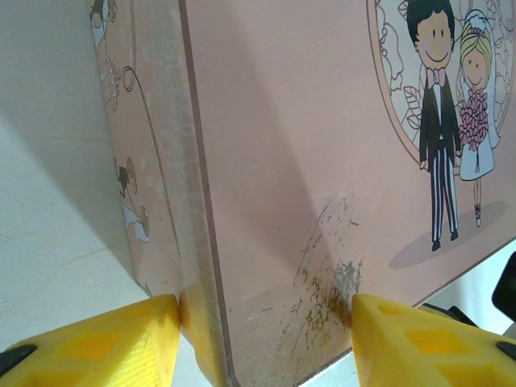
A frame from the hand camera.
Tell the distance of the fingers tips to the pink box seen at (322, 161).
47 mm
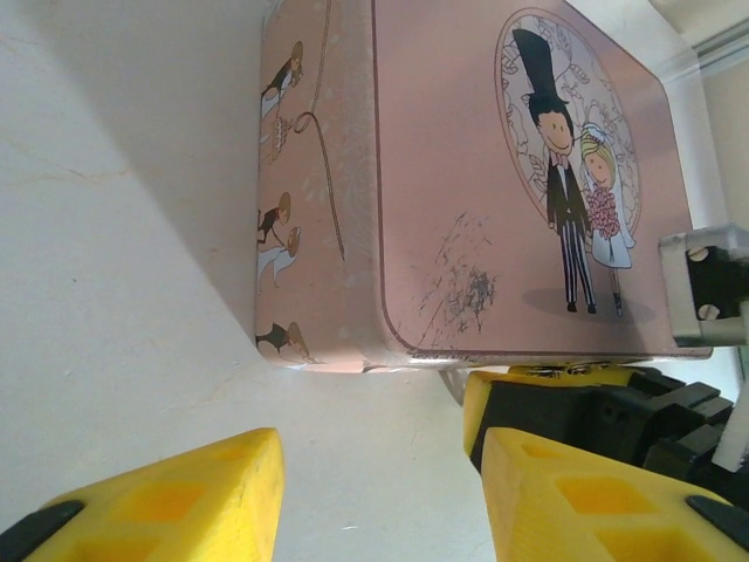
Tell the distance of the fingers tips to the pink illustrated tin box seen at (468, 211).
87 mm
